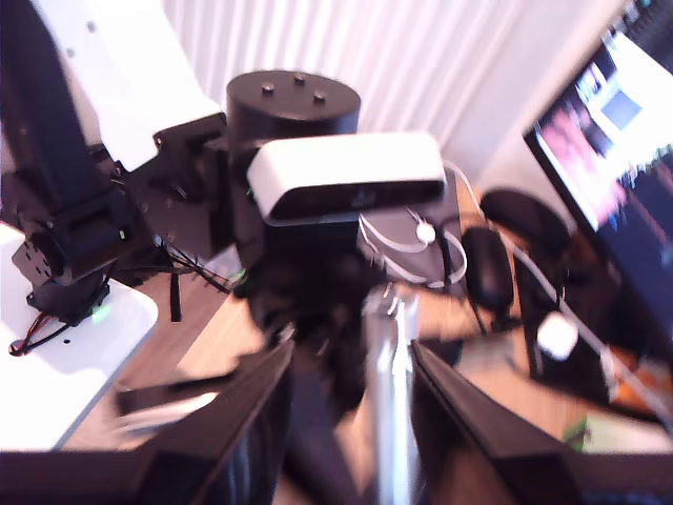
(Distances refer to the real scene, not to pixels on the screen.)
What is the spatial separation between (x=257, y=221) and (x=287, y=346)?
108 mm

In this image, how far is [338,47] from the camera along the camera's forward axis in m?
1.039

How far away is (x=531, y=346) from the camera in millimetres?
660

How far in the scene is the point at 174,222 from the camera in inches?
10.83

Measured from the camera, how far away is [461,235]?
803 millimetres

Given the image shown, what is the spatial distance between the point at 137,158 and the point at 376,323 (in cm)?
17.4

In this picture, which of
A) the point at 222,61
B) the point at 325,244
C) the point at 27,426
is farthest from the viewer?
the point at 222,61

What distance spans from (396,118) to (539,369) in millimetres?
664

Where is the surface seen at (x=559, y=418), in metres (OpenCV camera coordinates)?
(0.270, 0.208, 0.600)

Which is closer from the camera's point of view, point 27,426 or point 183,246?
point 183,246

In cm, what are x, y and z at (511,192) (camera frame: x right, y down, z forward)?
(31.5, -11.3, 89.8)

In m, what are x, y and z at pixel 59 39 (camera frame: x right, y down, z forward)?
(-0.163, -0.122, 0.275)

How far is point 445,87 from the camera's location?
1.017m

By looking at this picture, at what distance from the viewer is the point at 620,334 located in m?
0.707

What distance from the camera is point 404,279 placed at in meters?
0.684

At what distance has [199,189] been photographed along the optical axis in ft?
0.843

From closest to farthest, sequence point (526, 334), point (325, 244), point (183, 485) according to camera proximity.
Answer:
point (183, 485) → point (325, 244) → point (526, 334)

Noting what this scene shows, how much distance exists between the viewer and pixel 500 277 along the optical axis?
2.268 feet

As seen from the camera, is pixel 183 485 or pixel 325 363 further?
pixel 325 363

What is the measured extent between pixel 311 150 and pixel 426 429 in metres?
0.108

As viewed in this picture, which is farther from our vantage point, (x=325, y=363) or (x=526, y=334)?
(x=526, y=334)

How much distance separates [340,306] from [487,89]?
0.920 metres

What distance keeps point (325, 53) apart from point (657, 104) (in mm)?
669
